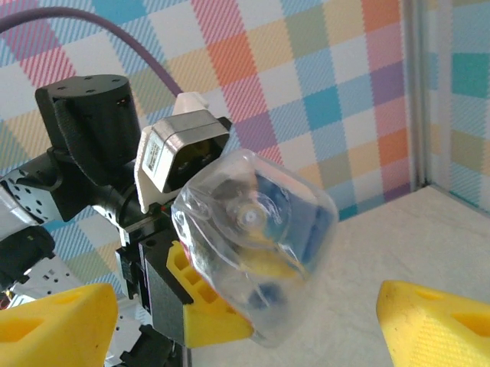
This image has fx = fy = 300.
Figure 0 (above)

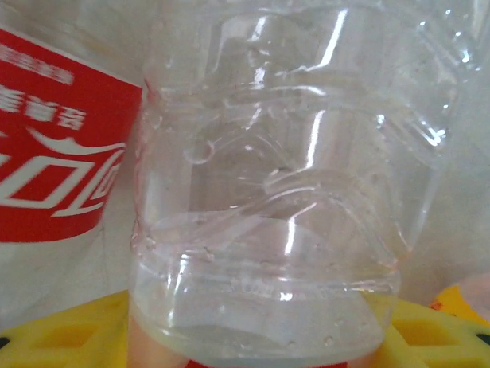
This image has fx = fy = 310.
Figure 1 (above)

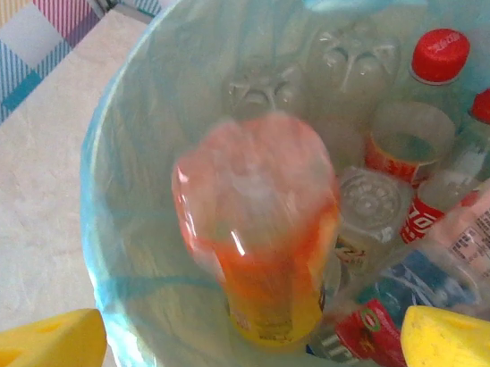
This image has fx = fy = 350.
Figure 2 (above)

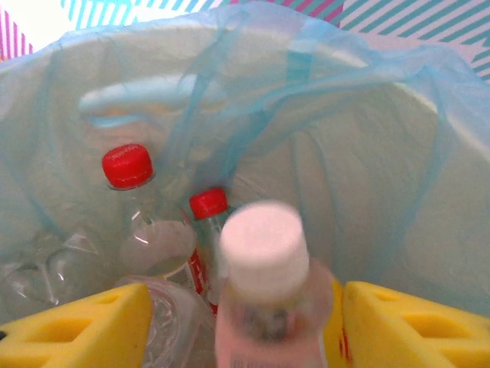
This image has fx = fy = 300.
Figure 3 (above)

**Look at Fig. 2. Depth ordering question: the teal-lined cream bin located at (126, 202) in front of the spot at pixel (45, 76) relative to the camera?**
yes

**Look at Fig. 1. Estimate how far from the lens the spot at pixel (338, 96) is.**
about 12.0 centimeters

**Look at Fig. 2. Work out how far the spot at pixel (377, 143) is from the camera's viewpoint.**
about 27.2 centimeters

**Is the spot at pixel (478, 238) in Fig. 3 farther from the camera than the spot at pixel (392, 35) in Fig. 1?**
no

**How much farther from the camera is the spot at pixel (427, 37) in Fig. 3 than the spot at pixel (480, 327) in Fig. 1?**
12.5 centimeters

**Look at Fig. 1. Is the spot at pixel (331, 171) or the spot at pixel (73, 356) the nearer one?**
the spot at pixel (73, 356)

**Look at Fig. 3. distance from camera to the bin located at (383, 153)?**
about 12.2 centimeters

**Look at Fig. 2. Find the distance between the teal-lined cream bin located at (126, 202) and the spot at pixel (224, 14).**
about 12.5 centimeters

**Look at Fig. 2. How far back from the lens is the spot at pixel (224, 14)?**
about 20.9 centimeters

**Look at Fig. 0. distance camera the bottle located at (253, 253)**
about 11.3 centimeters

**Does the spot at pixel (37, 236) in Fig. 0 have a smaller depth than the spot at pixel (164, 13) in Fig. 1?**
no

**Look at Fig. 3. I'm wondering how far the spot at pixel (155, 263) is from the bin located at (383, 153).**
about 16.4 centimeters

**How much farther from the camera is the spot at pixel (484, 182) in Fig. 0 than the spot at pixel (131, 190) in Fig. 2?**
50.6 centimeters

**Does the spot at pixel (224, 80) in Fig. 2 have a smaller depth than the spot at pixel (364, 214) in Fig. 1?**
no

